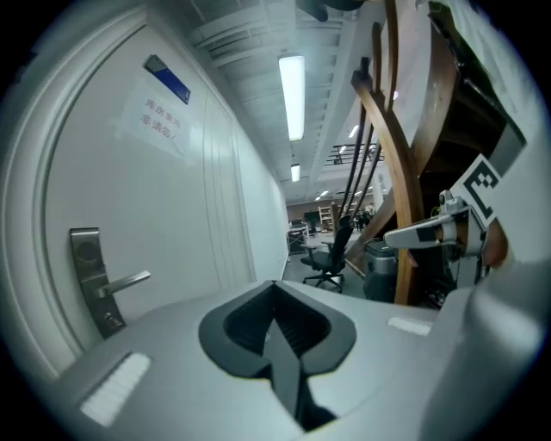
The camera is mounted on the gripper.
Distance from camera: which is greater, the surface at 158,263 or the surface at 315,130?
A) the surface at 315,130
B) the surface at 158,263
A)
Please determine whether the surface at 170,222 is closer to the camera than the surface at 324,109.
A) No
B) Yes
B)
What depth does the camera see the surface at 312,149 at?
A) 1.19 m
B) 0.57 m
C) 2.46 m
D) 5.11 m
C)
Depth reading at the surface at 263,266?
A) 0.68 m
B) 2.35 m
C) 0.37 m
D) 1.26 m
D)
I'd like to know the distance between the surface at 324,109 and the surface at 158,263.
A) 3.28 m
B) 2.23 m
B)
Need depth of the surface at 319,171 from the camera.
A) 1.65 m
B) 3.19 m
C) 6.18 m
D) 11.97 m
B)
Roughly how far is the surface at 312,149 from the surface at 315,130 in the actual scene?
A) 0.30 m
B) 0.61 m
B)
